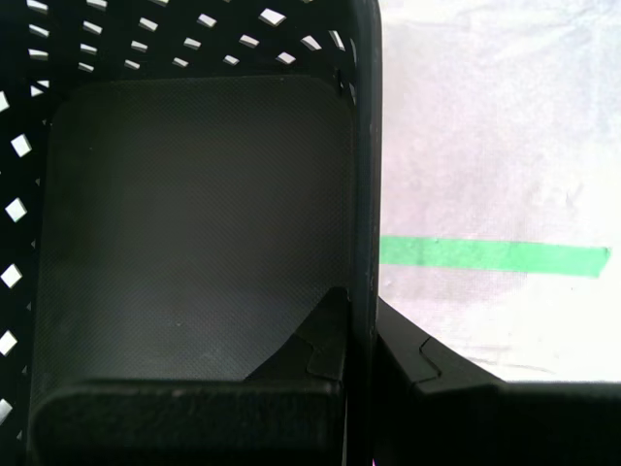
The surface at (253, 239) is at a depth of 175mm.
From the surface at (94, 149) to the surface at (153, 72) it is 50mm.
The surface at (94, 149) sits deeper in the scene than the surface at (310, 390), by 155mm.
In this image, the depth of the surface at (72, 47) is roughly 168mm.
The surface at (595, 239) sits 240mm from the camera.
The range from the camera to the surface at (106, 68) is 181mm.
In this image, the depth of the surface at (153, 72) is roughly 182mm.
